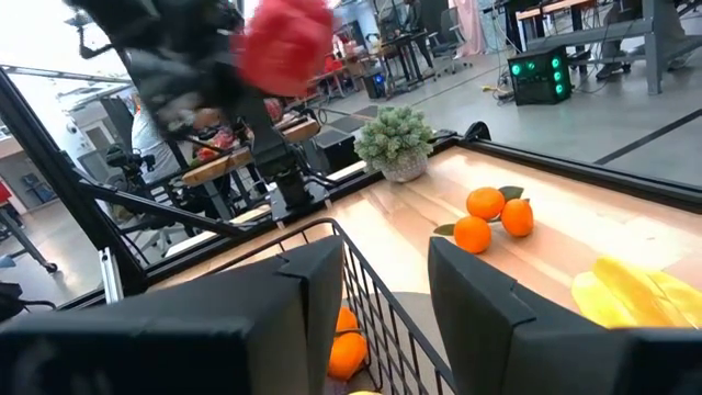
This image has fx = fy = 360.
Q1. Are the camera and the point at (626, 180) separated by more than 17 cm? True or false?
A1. True.

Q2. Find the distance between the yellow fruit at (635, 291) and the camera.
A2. 22.7 cm.

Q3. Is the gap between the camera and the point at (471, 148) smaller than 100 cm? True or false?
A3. True.

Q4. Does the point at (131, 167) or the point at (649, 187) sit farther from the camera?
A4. The point at (131, 167).

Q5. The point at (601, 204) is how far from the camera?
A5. 41.0 cm.

